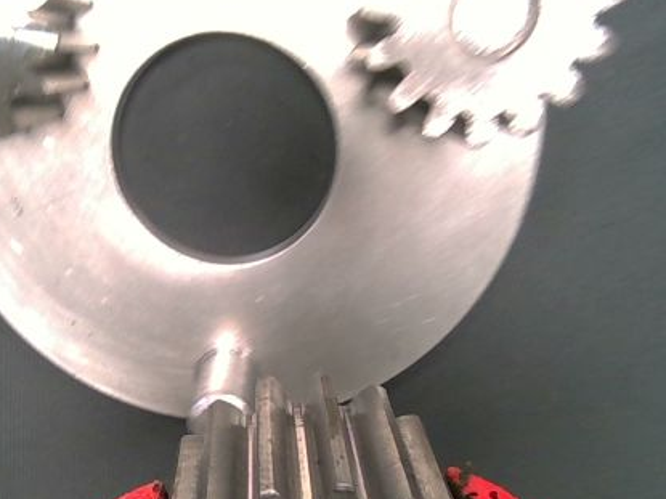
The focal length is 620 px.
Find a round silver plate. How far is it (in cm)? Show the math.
Pixel: (411, 235)
Edges: (100, 53), (410, 363)
Apparent span = sqrt((410 - 100)**2 + (363 - 53)**2) = 438 px
Physical span ~ 10.3 cm
Distance from the camera = focal length * physical span / apparent span = 620 * 10.3 / 438 = 14.6 cm
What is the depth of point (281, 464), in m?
0.077
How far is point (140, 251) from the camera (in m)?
0.150
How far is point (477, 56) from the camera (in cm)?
10.6
